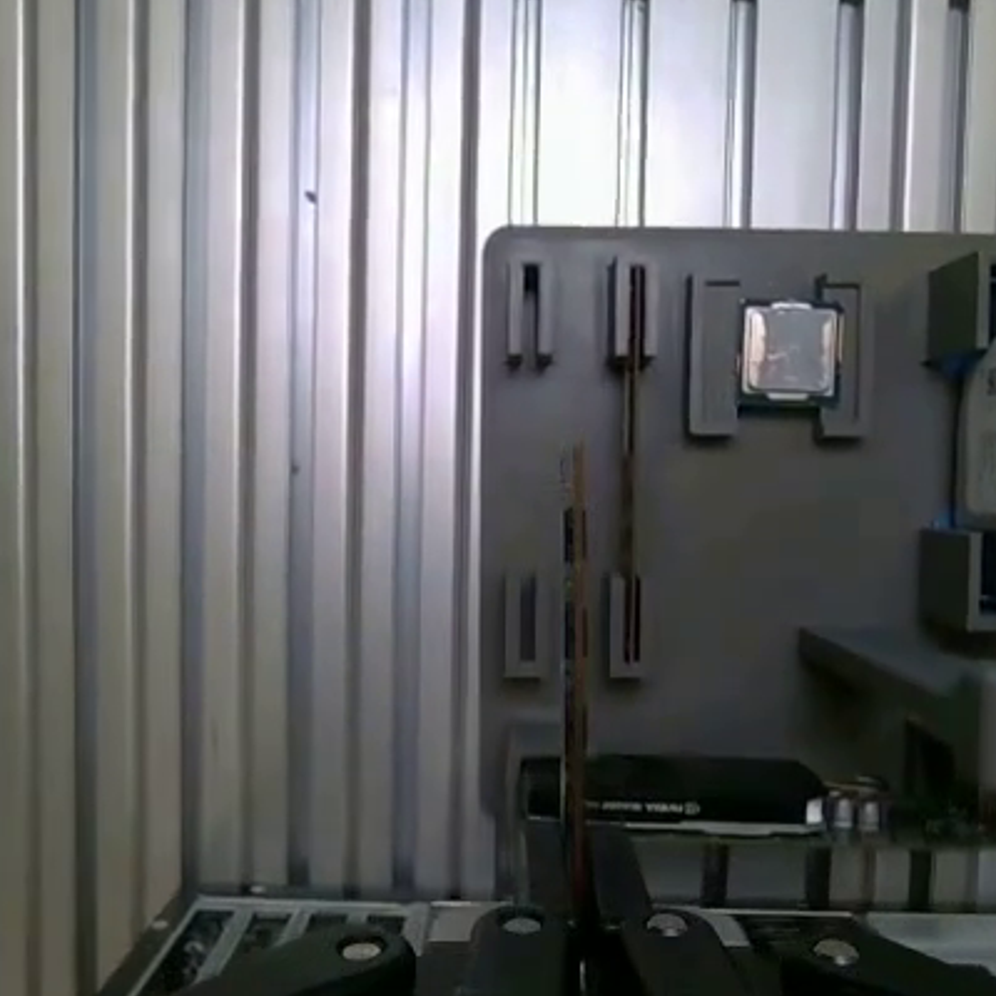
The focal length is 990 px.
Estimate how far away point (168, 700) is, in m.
0.36
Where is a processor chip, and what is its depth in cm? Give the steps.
Location: (790, 337)
Opposite edges: (790, 302), (790, 404)
Size in the image = 404 - 302 = 102 px
Actual size: about 3.5 cm
Depth = focal length * actual size / size in the image = 990 * 3.5 / 102 = 34.0 cm
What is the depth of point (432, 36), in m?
0.35
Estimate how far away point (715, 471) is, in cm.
35.4
